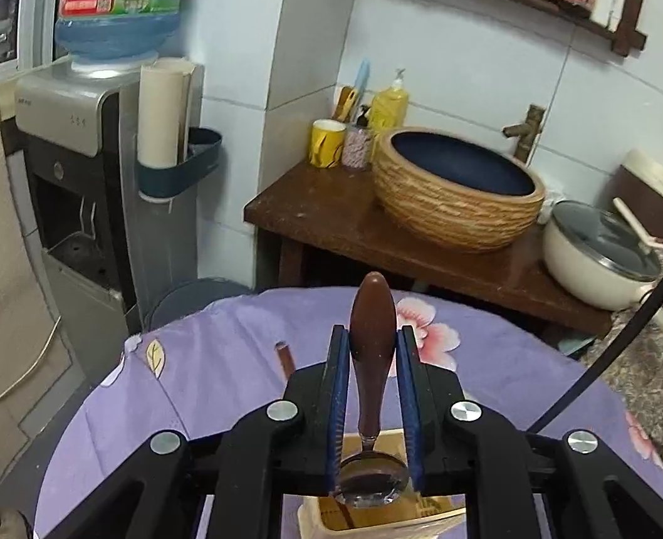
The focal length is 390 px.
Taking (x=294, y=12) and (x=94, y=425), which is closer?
(x=94, y=425)

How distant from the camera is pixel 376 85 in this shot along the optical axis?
98.6 cm

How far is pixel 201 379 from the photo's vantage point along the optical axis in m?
0.43

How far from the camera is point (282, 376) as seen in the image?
1.483 ft

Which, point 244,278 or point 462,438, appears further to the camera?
point 244,278

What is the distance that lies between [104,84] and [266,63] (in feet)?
1.01

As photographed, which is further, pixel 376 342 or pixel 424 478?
pixel 376 342

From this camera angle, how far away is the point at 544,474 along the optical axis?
63 mm

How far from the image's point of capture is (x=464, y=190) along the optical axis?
25.03 inches

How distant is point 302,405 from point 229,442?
0.02 m

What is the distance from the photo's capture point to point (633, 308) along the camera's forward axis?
0.64 meters

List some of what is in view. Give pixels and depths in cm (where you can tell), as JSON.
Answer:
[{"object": "brown chopstick", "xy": [285, 360]}, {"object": "lidded pot", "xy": [597, 253], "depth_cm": 58.8}, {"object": "water dispenser", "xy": [108, 184]}, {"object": "wooden-handled spoon", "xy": [371, 347], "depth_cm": 11.7}, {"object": "cream utensil basket", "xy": [371, 538]}, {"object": "purple flowered tablecloth", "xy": [221, 366], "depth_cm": 44.5}]

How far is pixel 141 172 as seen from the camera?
0.60 m

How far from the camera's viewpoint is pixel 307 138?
3.136 ft

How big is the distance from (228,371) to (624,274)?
2.227 ft

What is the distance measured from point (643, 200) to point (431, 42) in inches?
26.95

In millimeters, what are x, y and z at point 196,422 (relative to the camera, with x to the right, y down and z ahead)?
(-150, 169, 382)

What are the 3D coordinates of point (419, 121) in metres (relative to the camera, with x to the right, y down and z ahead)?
(0.242, -0.413, 1.001)
